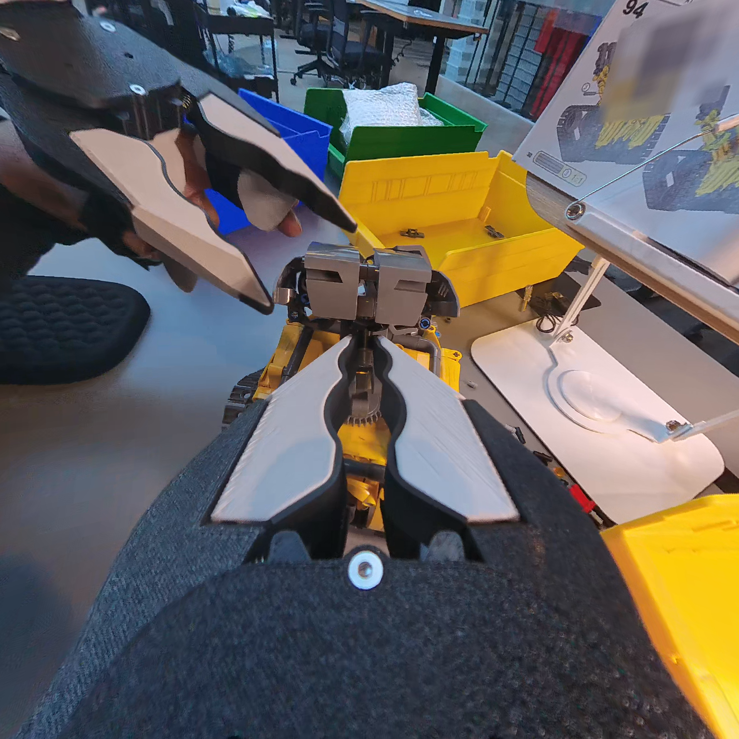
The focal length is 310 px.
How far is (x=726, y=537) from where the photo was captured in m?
0.22

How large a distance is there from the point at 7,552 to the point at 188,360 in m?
0.17

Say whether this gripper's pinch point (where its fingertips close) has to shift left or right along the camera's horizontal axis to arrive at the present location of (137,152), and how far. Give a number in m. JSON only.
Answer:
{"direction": "left", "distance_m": 0.103}

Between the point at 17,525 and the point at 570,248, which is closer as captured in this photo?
the point at 17,525

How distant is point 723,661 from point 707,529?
0.09 metres

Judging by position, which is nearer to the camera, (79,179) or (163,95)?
(79,179)

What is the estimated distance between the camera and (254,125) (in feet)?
0.58

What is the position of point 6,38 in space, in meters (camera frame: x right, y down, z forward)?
(-0.147, -0.134, 0.126)

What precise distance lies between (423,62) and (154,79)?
586.7cm

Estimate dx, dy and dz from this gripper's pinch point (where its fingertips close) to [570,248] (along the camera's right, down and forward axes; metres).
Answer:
(0.268, -0.147, 0.260)

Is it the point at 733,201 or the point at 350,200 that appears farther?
the point at 350,200

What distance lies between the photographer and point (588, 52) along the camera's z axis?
0.22 metres

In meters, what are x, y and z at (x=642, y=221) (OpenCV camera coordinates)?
(0.180, -0.097, 0.204)

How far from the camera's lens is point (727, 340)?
1.46 m

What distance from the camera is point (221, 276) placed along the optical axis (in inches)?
5.41

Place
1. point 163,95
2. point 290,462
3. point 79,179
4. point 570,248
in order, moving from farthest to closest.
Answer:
point 570,248 → point 163,95 → point 79,179 → point 290,462

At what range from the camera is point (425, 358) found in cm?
18.4

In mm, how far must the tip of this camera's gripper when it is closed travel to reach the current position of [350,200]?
347

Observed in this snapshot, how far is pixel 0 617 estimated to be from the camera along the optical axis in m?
0.18

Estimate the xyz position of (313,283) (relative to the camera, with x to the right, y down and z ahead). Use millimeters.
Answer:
(-24, -37, 134)

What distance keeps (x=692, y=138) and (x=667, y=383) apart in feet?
0.90

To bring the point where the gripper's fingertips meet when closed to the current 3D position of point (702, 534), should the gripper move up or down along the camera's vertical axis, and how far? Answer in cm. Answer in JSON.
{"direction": "down", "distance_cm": 12.7}

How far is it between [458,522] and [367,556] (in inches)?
0.80

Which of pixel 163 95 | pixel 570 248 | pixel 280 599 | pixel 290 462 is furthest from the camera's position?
pixel 570 248

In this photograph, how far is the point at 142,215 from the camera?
12.8 centimetres

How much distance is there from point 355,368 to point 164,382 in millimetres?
226

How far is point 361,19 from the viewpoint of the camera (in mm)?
2681
